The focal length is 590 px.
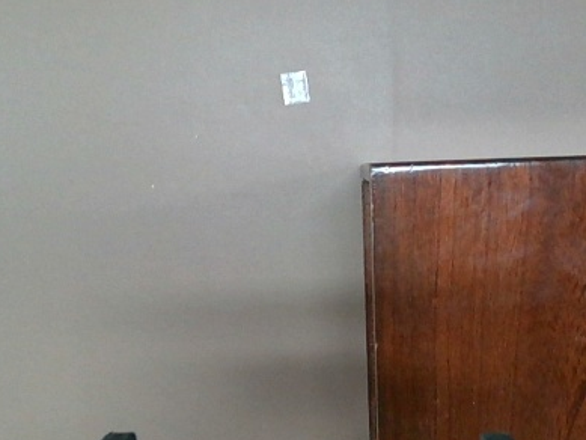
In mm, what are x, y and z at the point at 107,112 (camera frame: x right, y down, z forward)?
(-176, -102, 571)

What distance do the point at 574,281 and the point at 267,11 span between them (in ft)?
1.200

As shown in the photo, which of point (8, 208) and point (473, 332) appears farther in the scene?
point (8, 208)

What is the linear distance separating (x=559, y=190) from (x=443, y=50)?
245mm

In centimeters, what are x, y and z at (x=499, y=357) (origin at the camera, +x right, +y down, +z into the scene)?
(12.9, 8.6, 35.4)

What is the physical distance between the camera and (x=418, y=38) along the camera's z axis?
0.545 meters

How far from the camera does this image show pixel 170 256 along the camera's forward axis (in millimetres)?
579

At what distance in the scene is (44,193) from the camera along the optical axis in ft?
1.912

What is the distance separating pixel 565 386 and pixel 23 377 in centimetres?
51.3

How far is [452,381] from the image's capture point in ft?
1.173

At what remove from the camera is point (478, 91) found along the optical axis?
544mm

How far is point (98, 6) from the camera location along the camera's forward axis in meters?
0.564

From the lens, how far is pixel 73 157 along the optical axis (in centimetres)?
57.8

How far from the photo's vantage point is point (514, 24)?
21.13 inches

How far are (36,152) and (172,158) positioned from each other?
0.132 meters

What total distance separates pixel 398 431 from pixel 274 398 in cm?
24.0

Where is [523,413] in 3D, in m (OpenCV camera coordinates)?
(0.146, 0.123, 0.356)

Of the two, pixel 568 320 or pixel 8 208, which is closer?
pixel 568 320

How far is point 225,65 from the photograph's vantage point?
559 millimetres

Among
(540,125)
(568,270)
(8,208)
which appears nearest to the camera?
(568,270)

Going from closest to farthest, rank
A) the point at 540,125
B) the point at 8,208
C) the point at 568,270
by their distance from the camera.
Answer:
the point at 568,270 < the point at 540,125 < the point at 8,208

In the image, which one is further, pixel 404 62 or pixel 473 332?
pixel 404 62

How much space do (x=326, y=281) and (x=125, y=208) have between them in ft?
0.679
